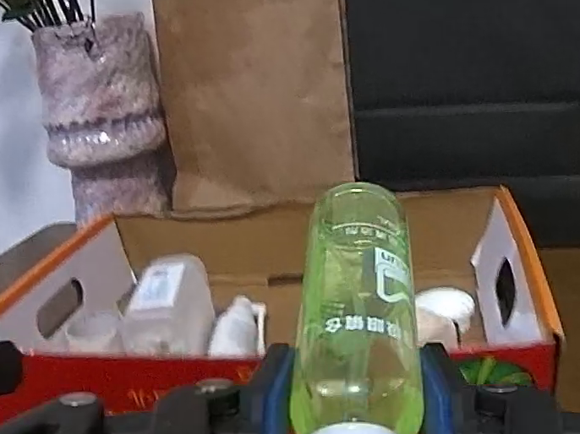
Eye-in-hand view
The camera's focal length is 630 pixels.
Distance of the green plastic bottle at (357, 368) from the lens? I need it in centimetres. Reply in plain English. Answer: Approximately 12.2 cm.
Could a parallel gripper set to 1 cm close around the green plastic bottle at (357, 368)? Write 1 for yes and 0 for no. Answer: 0
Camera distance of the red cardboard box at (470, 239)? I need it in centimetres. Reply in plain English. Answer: 48.5 cm from the camera.
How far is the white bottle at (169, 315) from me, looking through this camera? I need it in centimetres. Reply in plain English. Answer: Depth: 34.2 cm.
